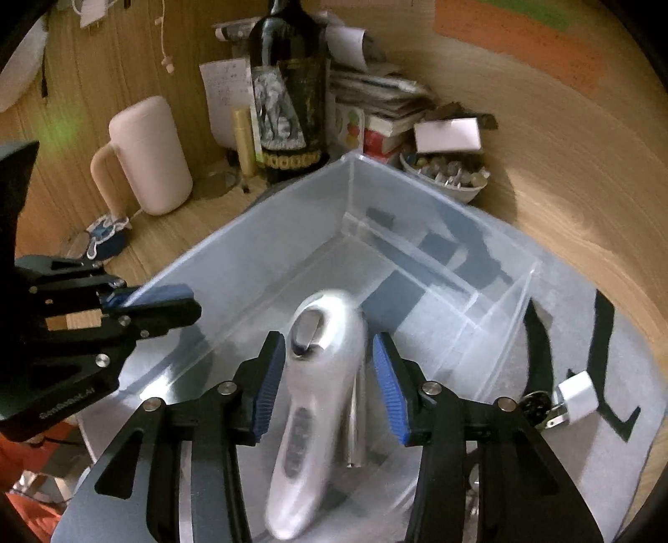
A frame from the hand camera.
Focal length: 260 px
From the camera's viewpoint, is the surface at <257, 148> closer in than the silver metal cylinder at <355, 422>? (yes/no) no
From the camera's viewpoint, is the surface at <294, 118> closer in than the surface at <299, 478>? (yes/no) no
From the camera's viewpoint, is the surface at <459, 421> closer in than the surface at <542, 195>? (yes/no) yes
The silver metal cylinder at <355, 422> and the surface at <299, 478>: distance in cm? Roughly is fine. 5 centimetres
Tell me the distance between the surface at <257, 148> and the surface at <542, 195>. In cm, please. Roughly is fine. 37 centimetres
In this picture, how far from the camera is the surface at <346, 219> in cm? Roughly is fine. 23 centimetres
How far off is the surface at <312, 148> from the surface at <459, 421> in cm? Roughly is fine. 25 centimetres
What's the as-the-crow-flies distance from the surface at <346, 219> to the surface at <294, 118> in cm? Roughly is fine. 11 centimetres
